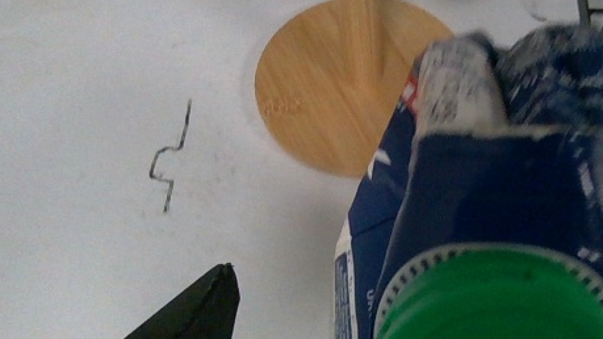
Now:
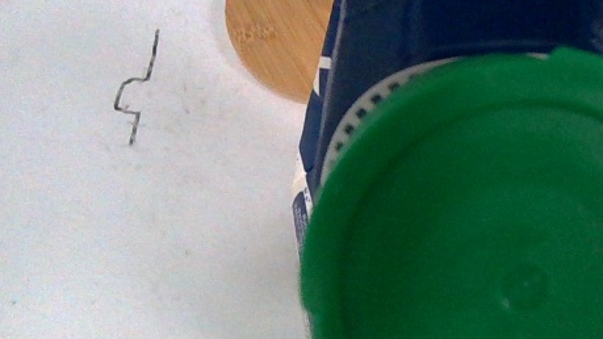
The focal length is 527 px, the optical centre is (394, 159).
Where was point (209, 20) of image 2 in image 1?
[238, 91]
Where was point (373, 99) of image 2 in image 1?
moved
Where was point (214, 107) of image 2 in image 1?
[243, 176]
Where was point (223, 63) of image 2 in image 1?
[252, 133]
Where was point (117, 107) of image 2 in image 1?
[152, 175]
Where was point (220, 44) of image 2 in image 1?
[248, 114]
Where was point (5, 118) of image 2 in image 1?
[47, 185]
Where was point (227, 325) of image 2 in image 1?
out of view
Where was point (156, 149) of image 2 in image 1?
[189, 216]
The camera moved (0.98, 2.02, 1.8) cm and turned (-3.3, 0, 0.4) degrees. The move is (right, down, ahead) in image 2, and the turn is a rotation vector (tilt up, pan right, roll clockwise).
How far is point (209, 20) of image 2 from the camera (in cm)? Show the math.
Match in image 1: (238, 91)
Lens distortion: small
Corrected for the turn = (238, 91) rotated by (3.3, 0, -0.4) degrees = (236, 61)
Shift in y = 61 - 20 = 41 px
Pixels from centre = 61 - 159 = -98 px
Depth = (focal length · move down - pixels from centre · move ahead) / shift = (527 · 2.02 - (-98) · 1.8) / 41 = (1064.54 - (-176.4)) / 41 = 1240.94 / 41 = 30.3 cm
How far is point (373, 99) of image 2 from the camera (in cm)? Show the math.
Match in image 1: it moved, so can't triangulate
Estimated depth ≈ 6.1 cm
